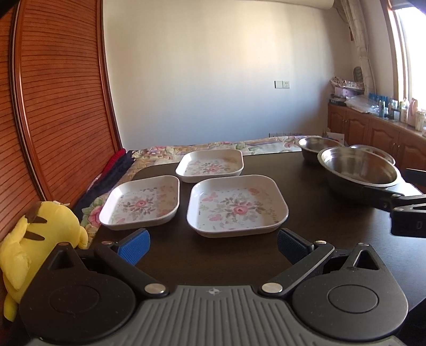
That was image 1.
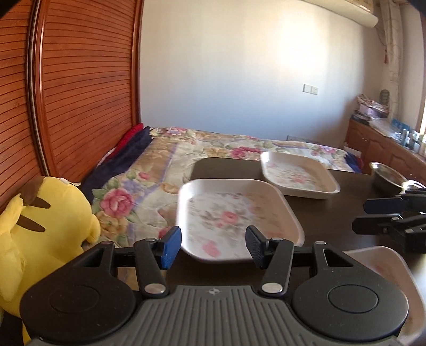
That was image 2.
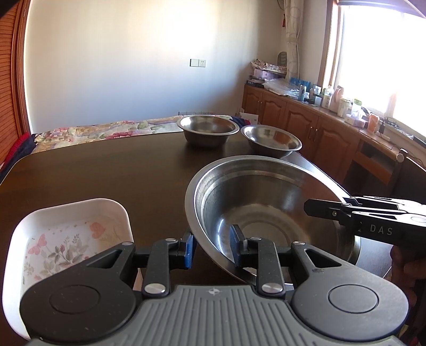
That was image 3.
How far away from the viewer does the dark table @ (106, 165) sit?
The depth is 315 mm.

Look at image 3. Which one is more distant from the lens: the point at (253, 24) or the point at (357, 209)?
The farther one is the point at (253, 24).

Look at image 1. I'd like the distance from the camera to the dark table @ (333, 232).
Roughly 244 mm.

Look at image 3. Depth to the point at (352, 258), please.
The camera is 126 mm from the point at (352, 258).

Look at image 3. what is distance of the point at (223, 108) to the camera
Close to 2210 mm.

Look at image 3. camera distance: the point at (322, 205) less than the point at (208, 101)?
yes

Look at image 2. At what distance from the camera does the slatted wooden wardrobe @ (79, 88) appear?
Approximately 541 mm.

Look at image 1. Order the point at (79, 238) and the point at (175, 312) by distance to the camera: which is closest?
The point at (175, 312) sits closer.

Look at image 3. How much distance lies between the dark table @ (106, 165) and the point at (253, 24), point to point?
My estimate is 2350 mm.

